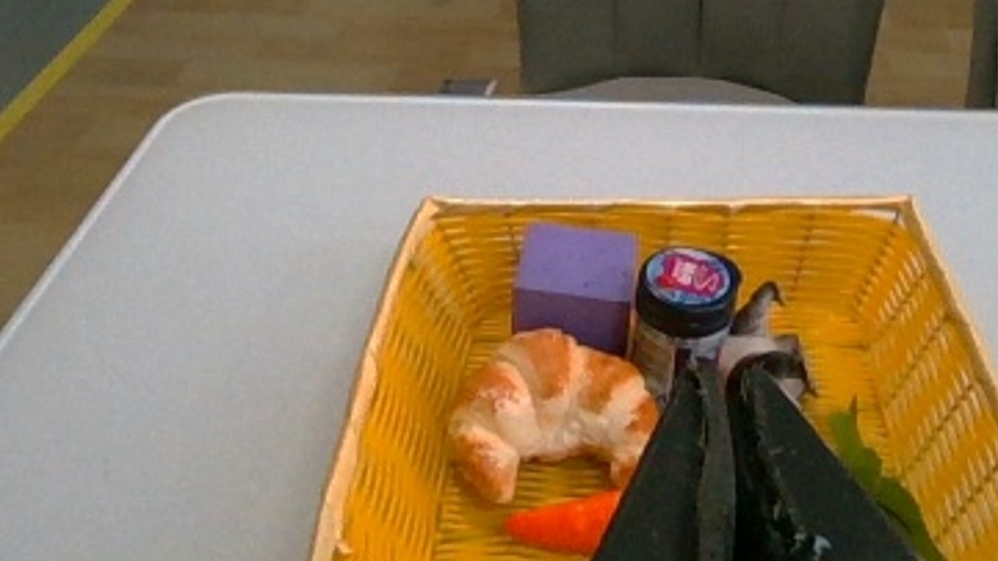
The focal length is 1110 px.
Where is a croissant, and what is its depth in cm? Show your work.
Pixel: (554, 399)
Opposite edges: (449, 426), (647, 398)
Size in pixels = √((647 - 449)² + (426 - 398)²) = 200 px
True size ≈ 9.1 cm
Distance = focal length × true size / size in pixels = 1110 × 9.1 / 200 = 50.5 cm
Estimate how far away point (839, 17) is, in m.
1.18
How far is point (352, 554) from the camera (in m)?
0.41
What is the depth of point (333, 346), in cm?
60.3
